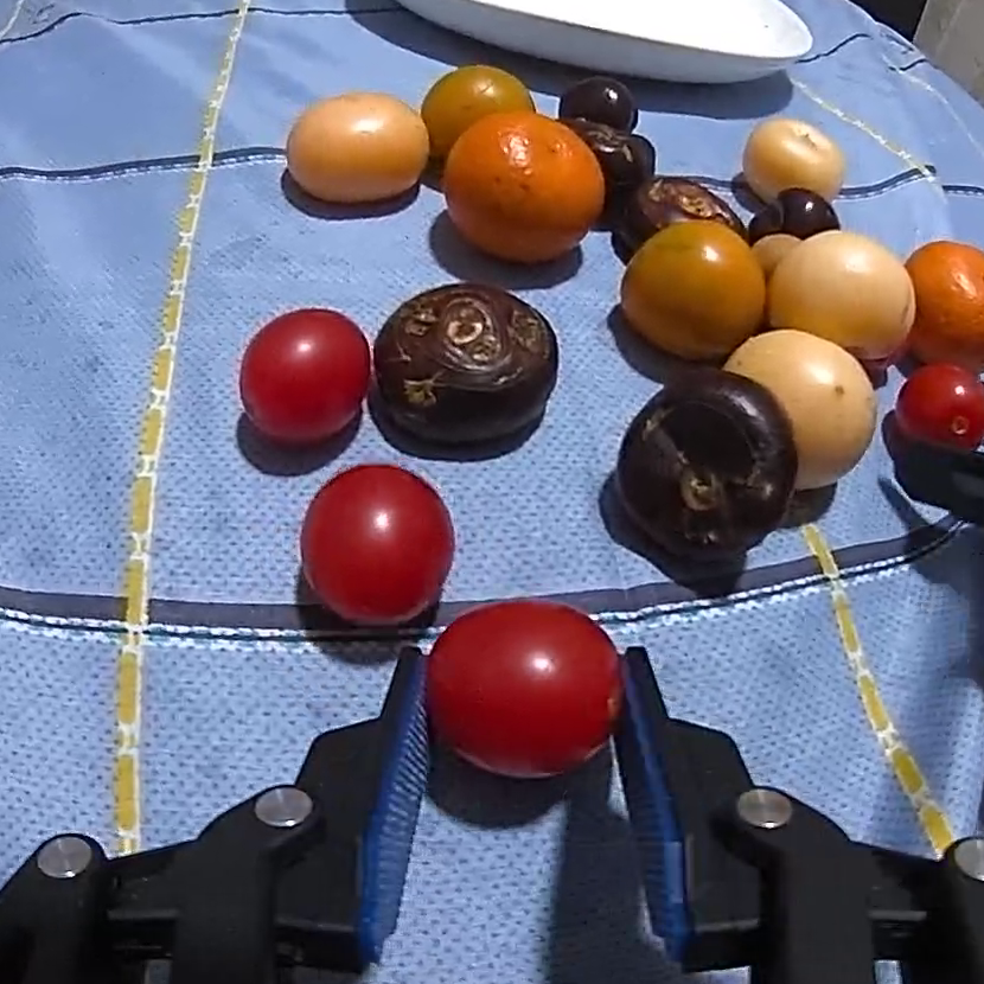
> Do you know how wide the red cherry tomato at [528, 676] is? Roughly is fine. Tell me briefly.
The red cherry tomato at [528, 676] is roughly 3 cm across.
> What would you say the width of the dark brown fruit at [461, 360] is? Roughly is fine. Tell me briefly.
The real-world width of the dark brown fruit at [461, 360] is close to 4 cm.
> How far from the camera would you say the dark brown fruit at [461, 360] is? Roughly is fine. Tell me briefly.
The dark brown fruit at [461, 360] has a depth from the camera of 16 cm.
